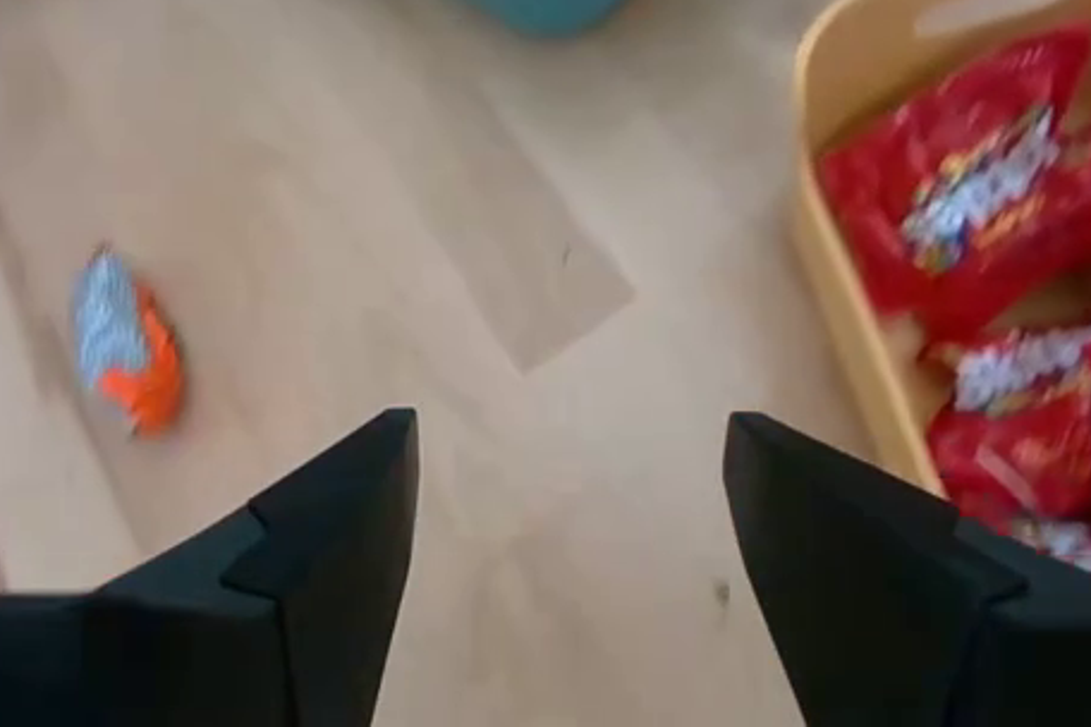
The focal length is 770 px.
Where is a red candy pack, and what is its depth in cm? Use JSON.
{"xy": [1013, 436], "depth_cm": 22.0}
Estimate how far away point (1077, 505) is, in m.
0.213
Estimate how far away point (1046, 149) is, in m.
0.219
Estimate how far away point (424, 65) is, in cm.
31.3
